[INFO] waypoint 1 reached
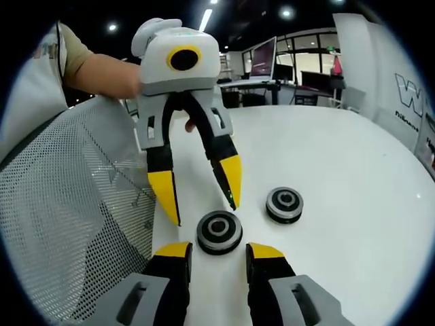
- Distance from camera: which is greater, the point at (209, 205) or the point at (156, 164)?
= point at (209, 205)
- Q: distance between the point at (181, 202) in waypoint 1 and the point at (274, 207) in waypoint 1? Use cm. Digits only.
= 11.4
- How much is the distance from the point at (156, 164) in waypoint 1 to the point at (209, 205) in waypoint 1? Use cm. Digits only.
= 8.7
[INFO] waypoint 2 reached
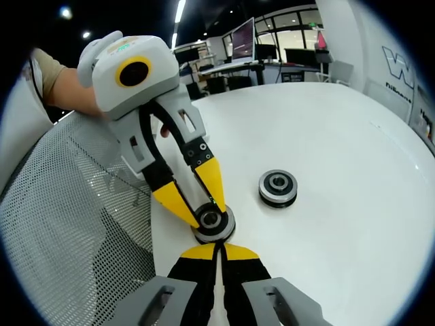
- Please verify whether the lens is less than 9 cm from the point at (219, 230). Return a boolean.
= False
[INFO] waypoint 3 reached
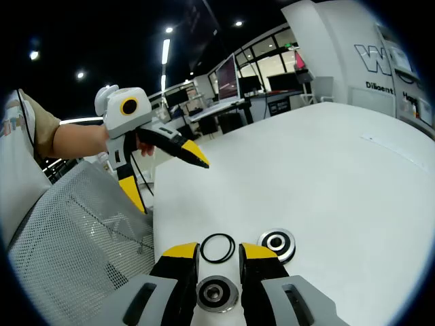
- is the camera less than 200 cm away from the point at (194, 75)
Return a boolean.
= False
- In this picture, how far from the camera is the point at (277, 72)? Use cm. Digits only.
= 253.0
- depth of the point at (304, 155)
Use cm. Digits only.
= 28.1
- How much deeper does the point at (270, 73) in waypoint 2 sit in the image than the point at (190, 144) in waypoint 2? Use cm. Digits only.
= 132.1
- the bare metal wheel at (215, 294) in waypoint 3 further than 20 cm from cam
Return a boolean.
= False
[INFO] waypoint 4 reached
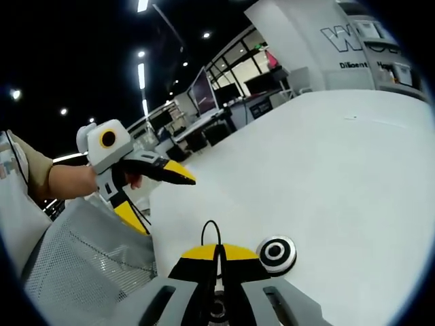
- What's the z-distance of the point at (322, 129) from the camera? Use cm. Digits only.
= 29.3
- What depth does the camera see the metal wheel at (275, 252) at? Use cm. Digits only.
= 11.6
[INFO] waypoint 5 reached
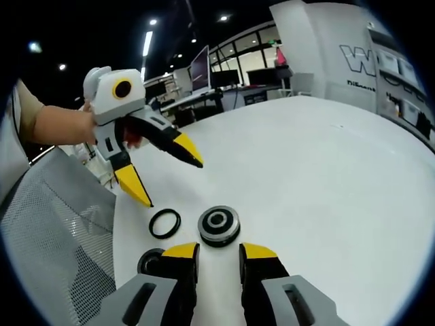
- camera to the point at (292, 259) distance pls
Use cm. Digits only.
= 10.1
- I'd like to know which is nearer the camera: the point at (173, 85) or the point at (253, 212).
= point at (253, 212)
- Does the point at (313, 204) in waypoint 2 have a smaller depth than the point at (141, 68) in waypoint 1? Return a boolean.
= False
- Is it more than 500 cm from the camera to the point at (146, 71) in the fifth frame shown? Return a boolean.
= False
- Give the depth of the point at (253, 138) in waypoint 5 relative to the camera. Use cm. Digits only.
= 31.8
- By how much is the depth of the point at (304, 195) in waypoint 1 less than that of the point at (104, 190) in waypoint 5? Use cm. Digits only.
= 7.8
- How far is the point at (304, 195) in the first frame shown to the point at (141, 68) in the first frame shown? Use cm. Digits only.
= 22.8
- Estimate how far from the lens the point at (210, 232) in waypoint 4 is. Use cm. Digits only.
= 20.7
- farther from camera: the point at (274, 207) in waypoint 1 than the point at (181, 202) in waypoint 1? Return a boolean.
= False
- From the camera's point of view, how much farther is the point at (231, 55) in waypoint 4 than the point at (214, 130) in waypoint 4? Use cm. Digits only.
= 47.1
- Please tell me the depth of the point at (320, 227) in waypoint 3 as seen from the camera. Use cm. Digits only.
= 13.9
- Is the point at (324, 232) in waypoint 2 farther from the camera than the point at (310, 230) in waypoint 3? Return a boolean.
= False
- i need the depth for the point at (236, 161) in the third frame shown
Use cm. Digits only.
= 34.9
